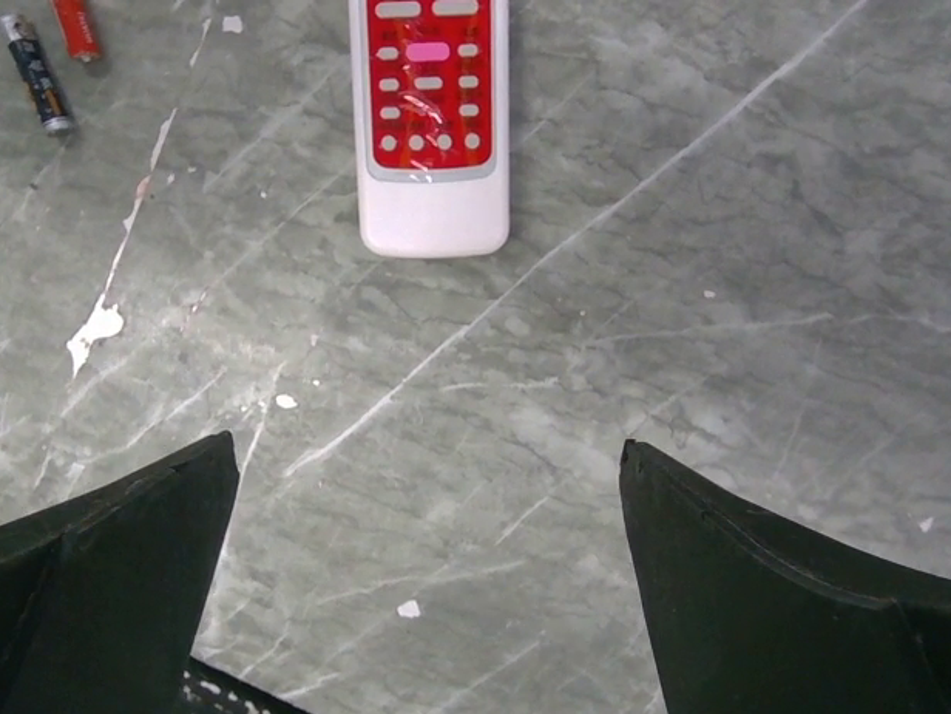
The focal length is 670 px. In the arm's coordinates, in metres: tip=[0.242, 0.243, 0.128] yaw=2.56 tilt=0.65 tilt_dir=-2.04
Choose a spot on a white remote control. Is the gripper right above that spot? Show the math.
White remote control: at (431, 81)
Spot straight below the gripper: (463, 349)
Gap right in the picture ≈ -0.009 m
Gap up in the picture ≈ 0.096 m
Picture right, in the arm's axes = (cos(yaw), sin(yaw)) = (cos(2.56), sin(2.56)) = (-0.836, 0.549)
Picture up, in the arm's axes = (-sin(yaw), cos(yaw)) = (-0.549, -0.836)
Move = gap right · picture right + gap up · picture up = -0.009 · (-0.836, 0.549) + 0.096 · (-0.549, -0.836) = (-0.045, -0.085) m
Target = tip + move = (0.242, 0.243) + (-0.045, -0.085) = (0.197, 0.158) m
Length of the move = √((-0.045)² + (-0.085)²) = 0.096 m
Lined up (within 0.02 m)? 0.096 ≥ 0.02, so no
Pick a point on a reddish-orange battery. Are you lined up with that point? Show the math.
Reddish-orange battery: at (81, 53)
Spot straight below the gripper: (463, 349)
Gap right in the picture ≈ -0.137 m
Gap up in the picture ≈ 0.108 m
Picture right, in the arm's axes = (cos(yaw), sin(yaw)) = (cos(2.56), sin(2.56)) = (-0.836, 0.549)
Picture up, in the arm's axes = (-sin(yaw), cos(yaw)) = (-0.549, -0.836)
Move = gap right · picture right + gap up · picture up = -0.137 · (-0.836, 0.549) + 0.108 · (-0.549, -0.836) = (0.055, -0.166) m
Target = tip + move = (0.242, 0.243) + (0.055, -0.166) = (0.297, 0.077) m
Length of the move = √(0.055² + (-0.166)²) = 0.175 m
Lined up (within 0.02 m)? 0.175 ≥ 0.02, so no
